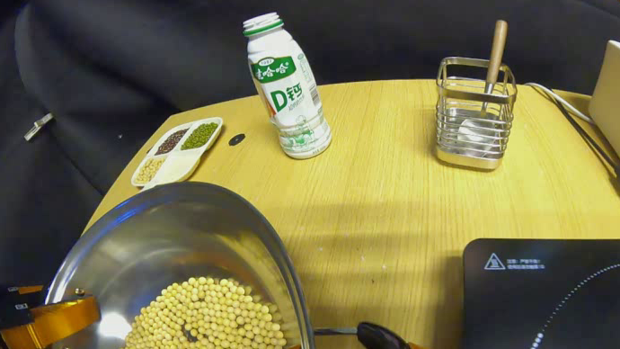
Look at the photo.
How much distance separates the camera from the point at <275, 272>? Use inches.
5.9 inches

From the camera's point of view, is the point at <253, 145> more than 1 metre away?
no

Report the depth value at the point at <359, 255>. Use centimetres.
24.3 centimetres

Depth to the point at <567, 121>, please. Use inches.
11.6 inches

